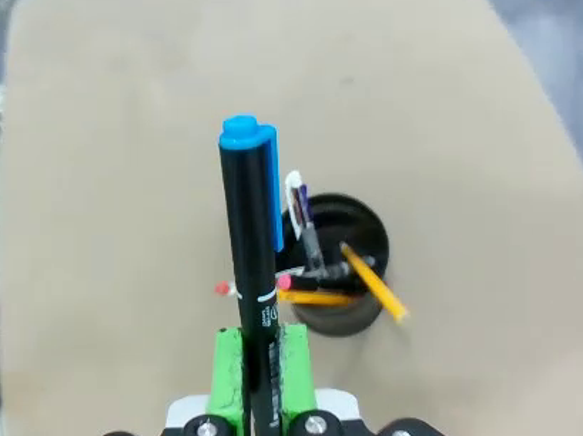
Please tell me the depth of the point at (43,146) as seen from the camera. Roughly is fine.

53 cm

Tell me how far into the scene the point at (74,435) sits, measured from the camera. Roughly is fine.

40 cm

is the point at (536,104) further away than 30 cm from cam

yes

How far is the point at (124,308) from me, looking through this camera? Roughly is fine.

44 cm

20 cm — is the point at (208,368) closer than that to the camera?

no

